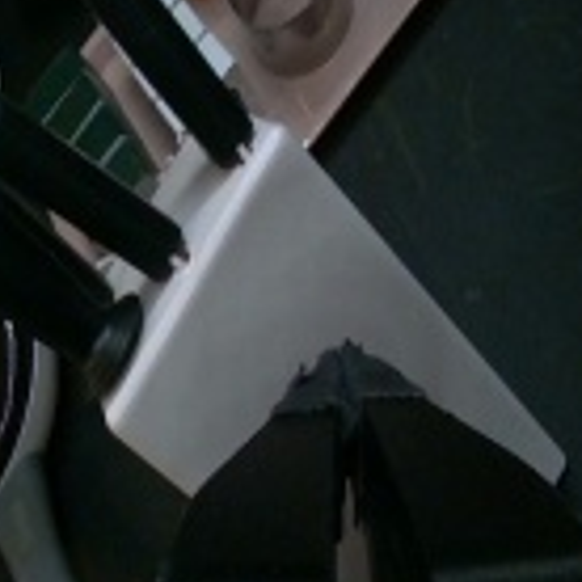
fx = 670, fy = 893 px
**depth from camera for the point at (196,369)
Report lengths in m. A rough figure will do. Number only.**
0.14

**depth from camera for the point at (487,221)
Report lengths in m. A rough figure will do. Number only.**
0.26

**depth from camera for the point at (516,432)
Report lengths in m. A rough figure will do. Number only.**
0.19

